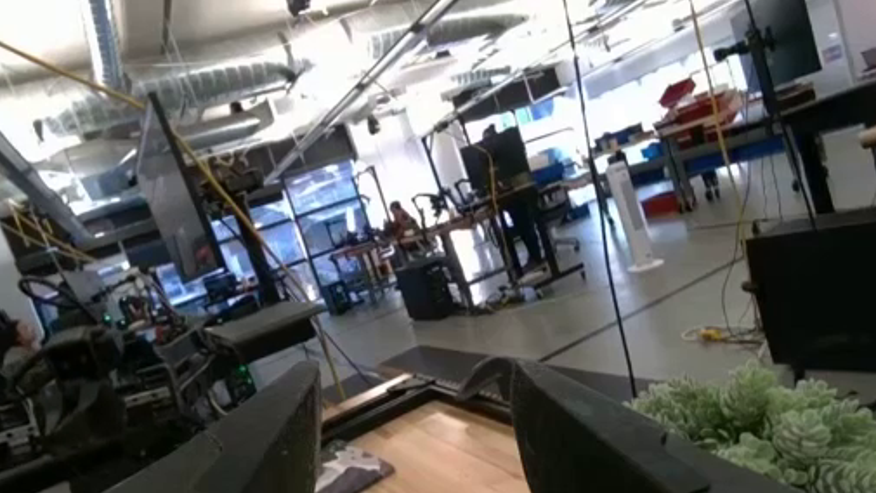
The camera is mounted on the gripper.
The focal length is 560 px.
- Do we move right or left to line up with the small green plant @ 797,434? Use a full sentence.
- From the hand's current position, the small green plant @ 797,434 is to the right.
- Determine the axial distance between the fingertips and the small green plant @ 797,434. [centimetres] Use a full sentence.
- The small green plant @ 797,434 lies ahead of the gripper tips, along the gripper axis, by 11.9 centimetres.
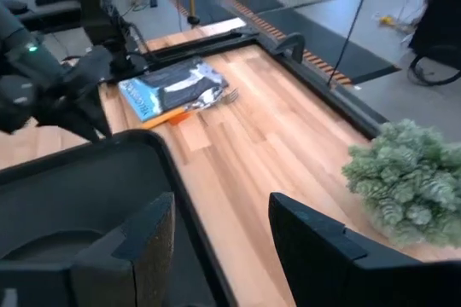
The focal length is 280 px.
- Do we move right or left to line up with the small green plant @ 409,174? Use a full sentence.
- From the hand's current position, the small green plant @ 409,174 is to the right.
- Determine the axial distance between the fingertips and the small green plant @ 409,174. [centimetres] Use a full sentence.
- The small green plant @ 409,174 lies ahead of the gripper tips, along the gripper axis, by 18.5 centimetres.
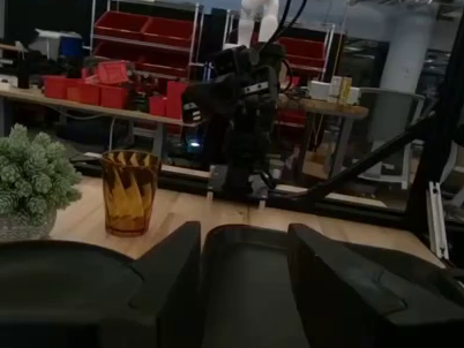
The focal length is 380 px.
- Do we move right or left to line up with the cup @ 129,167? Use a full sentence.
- From the hand's current position, the cup @ 129,167 is to the left.
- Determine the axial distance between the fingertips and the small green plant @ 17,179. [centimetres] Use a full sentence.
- The small green plant @ 17,179 lies ahead of the gripper tips, along the gripper axis, by 31.6 centimetres.
